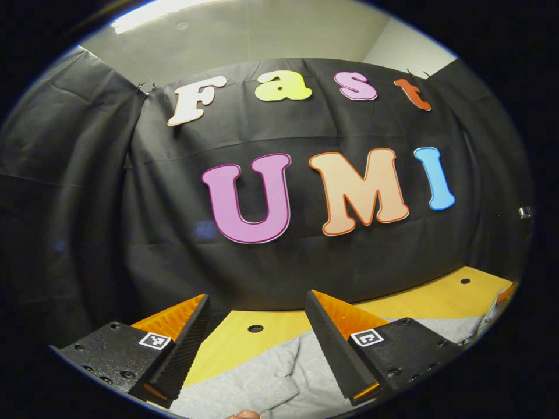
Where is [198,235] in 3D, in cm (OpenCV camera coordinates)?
(-28.4, 10.4, 60.4)

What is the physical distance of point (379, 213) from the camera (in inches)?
22.46

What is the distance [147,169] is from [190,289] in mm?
577

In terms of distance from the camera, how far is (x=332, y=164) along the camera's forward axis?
22.97 inches

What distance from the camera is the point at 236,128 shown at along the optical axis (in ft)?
2.053

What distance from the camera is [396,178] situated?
0.572 meters

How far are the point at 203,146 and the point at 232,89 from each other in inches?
13.48

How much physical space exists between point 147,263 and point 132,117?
2.551 ft

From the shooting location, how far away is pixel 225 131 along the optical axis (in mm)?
626

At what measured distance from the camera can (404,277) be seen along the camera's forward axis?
1.852 ft

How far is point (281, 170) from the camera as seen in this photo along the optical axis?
1.924ft

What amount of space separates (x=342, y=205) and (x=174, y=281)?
68.1 cm

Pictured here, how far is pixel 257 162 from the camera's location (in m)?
0.593

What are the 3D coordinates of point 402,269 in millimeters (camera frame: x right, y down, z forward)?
(479, 252, 570)
